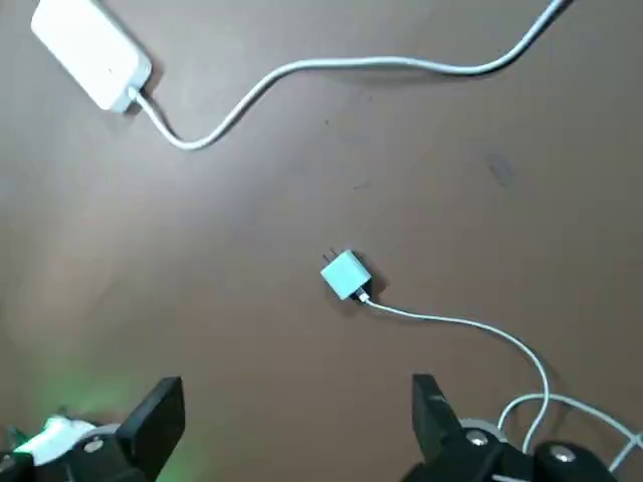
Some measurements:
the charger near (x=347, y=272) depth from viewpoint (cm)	44
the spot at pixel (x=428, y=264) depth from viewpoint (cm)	44
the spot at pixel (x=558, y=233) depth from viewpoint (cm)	40
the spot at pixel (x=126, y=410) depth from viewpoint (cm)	60
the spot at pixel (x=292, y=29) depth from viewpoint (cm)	46
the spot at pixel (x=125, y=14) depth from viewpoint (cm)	52
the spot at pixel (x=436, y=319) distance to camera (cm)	44
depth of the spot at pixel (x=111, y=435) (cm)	10
